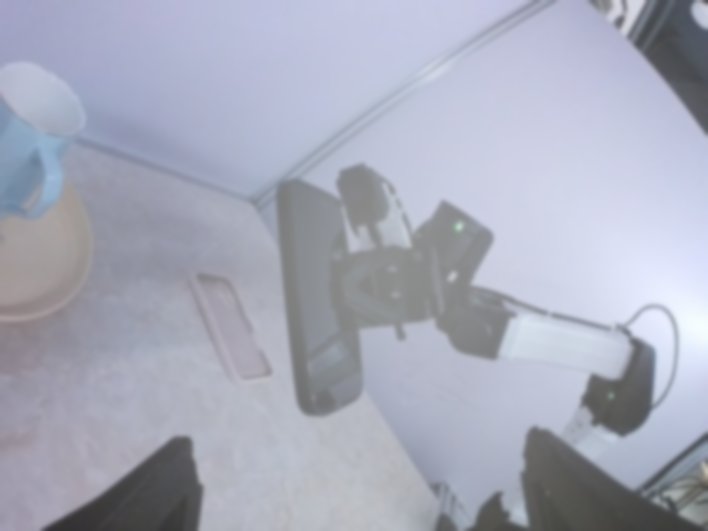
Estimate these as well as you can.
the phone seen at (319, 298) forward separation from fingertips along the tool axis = 15 cm
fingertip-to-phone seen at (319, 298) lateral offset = left: 2 cm
